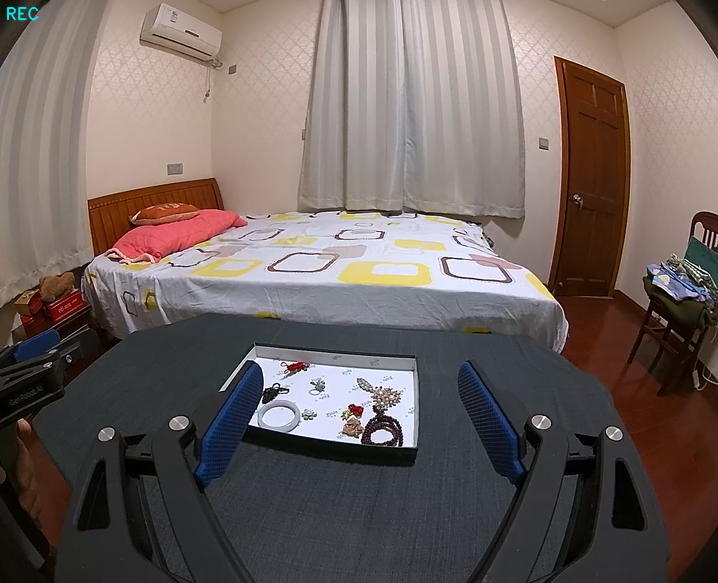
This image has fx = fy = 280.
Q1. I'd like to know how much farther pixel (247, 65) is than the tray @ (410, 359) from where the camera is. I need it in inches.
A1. 49.0 in

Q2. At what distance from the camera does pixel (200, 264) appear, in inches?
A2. 39.9 in

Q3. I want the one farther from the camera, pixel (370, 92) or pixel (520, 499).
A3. pixel (370, 92)

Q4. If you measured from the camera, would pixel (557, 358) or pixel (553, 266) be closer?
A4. pixel (557, 358)

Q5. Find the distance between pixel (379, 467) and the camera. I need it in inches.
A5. 13.0 in

